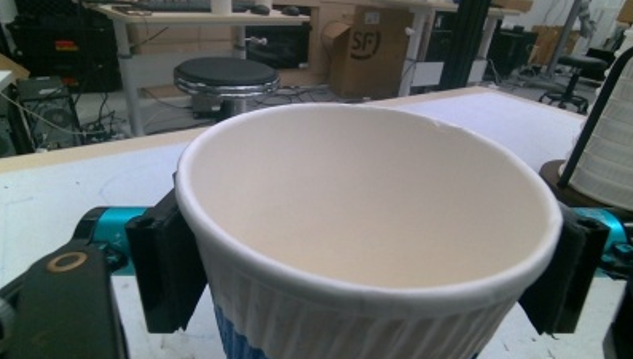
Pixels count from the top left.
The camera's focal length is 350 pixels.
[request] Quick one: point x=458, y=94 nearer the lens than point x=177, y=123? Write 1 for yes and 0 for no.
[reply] 1
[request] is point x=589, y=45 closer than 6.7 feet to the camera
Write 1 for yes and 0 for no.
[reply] 0
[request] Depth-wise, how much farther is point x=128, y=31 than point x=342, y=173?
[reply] ~4.4 feet
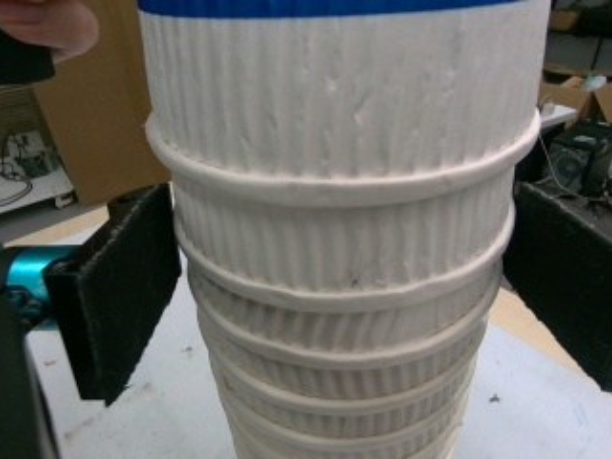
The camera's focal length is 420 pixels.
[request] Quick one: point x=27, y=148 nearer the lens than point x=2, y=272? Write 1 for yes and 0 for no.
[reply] 0
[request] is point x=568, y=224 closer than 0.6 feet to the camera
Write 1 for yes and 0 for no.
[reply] 1
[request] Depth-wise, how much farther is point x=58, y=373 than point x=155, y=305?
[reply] ~1.0 feet
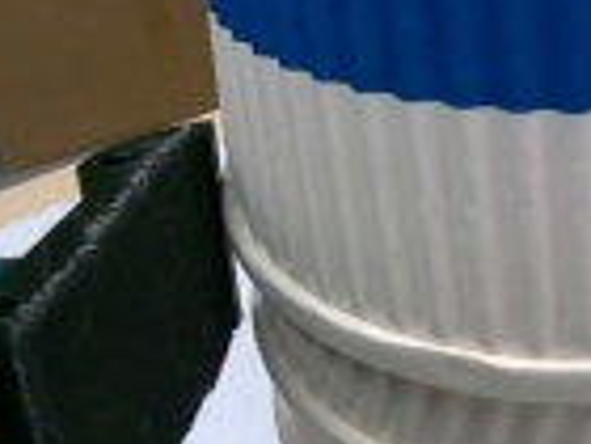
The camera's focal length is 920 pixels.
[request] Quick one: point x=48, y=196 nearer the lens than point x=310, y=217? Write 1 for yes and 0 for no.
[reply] 0
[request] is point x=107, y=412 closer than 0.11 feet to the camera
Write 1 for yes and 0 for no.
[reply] 0
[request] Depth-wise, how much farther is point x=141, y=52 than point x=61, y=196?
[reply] ~4.6 feet
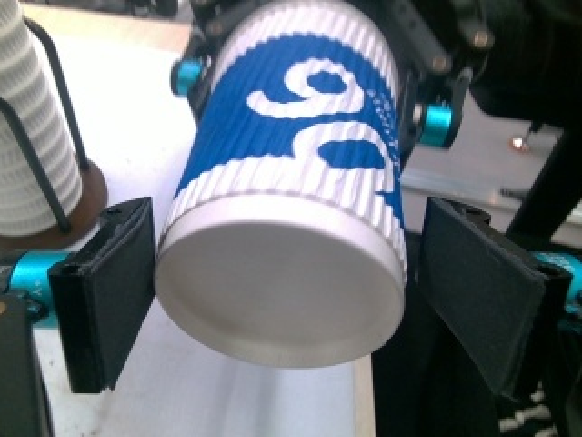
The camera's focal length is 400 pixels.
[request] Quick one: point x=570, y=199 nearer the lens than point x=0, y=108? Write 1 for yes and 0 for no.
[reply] 0
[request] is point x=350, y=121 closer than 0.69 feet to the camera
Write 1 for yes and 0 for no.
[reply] 1
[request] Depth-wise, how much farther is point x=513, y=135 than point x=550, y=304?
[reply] ~5.3 feet
